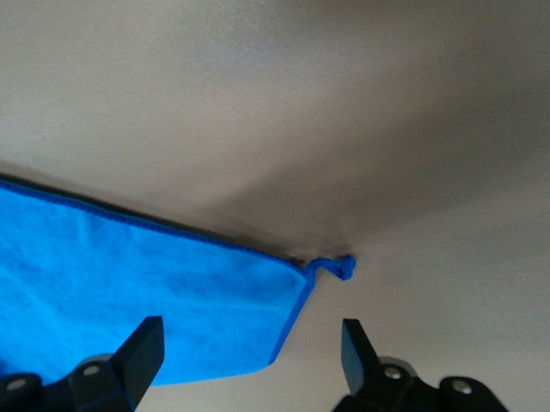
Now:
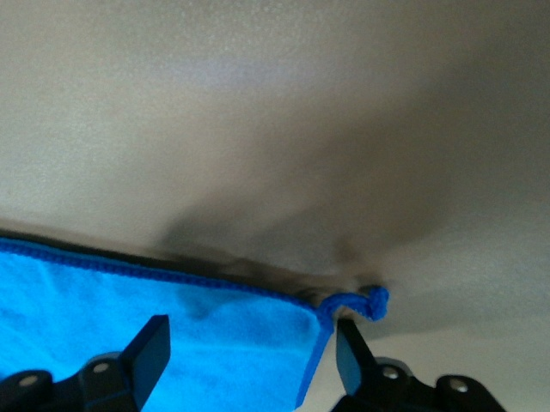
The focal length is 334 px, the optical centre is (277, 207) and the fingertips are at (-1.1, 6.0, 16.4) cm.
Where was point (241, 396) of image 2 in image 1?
[223, 354]
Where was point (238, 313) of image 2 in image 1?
[241, 273]
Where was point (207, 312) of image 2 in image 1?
[215, 272]
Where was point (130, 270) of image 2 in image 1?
[164, 230]
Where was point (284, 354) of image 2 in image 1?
[269, 313]
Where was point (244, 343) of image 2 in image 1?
[239, 301]
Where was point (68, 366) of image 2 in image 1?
[70, 321]
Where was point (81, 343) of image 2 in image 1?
[90, 298]
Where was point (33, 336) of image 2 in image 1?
[43, 289]
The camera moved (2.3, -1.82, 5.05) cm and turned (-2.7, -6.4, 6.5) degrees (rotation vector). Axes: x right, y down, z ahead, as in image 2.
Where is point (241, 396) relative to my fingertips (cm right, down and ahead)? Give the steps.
Match in image 1: (223, 354)
Lens distortion: small
Corrected for the turn = (223, 354) rotated by (2.7, 6.4, -6.5) degrees = (277, 337)
Disparity in y = 337 - 396 = -59 px
Pixels from centre = 337 - 207 = 130 px
Depth = (focal length × move down - pixels from centre × move ahead) / disparity = (334 × (-1.82) - 130 × 5.05) / (-59) = (-607.88 - 656.5) / (-59) = -1264.38 / (-59) = 21.4 cm
Right of the camera ≈ -2.3 cm
Down from the camera ≈ 12.3 cm
From the fingertips = (right, down, depth) - fingertips = (-2.3, 12.3, 21.4) - (-1.1, 6.0, 16.4) = (-1.2, 6.3, 5.0) cm
Is that point where the fingertips would close? no
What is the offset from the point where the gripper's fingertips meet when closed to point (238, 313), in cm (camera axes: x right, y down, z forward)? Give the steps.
Match in image 1: (241, 273)
Lens distortion: small
Corrected for the turn = (241, 273) rotated by (2.7, 6.4, -6.5) degrees = (285, 258)
Disparity in y = 258 - 313 = -55 px
Pixels from centre = 258 - 207 = 51 px
Depth = (focal length × move down - pixels from centre × move ahead) / disparity = (334 × (-1.82) - 51 × 5.05) / (-55) = (-607.88 - 257.55) / (-55) = -865.43 / (-55) = 15.7 cm
Right of the camera = (x - centre x) × depth / focal length = (238 - 277) × 15.7 / 334 = -1.8 cm
Down from the camera = (y - centre y) × depth / focal length = (313 - 207) × 15.7 / 334 = 5.0 cm
From the fingertips = (right, down, depth) - fingertips = (-1.8, 5.0, 15.7) - (-1.1, 6.0, 16.4) = (-0.7, -1.0, -0.7) cm
Is that point where the fingertips would close? maybe
